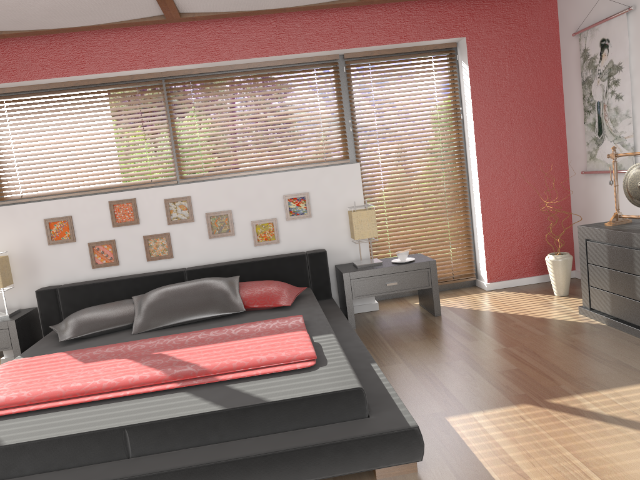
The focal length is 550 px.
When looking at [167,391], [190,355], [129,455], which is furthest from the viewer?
[190,355]

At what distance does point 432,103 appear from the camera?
4745 millimetres

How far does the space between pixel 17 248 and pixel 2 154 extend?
782mm

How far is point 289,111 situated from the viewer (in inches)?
180

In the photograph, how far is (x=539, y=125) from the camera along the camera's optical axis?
4.63 m

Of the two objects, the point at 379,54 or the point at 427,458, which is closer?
the point at 427,458

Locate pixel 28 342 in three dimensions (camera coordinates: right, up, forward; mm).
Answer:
(-2073, -727, 3941)

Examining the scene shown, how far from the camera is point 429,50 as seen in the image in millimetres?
4666

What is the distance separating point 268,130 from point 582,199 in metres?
2.64

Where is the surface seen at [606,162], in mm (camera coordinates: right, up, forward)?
(2149, 583, 4156)

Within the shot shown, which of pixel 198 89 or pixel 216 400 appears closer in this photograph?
pixel 216 400

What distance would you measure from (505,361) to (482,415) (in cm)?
69

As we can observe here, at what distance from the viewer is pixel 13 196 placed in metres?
4.39

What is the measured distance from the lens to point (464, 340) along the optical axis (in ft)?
11.5

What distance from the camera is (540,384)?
2733 millimetres

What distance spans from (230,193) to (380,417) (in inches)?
100

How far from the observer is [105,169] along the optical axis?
443cm

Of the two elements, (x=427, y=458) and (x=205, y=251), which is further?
(x=205, y=251)

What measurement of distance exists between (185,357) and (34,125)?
2.79 m

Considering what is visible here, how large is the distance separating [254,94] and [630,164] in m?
2.86

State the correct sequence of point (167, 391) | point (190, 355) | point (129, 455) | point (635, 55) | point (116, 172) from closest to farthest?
1. point (129, 455)
2. point (167, 391)
3. point (190, 355)
4. point (635, 55)
5. point (116, 172)

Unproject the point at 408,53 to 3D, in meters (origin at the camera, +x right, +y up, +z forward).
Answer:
(0.74, 1.56, 4.65)

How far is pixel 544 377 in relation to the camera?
9.22 ft
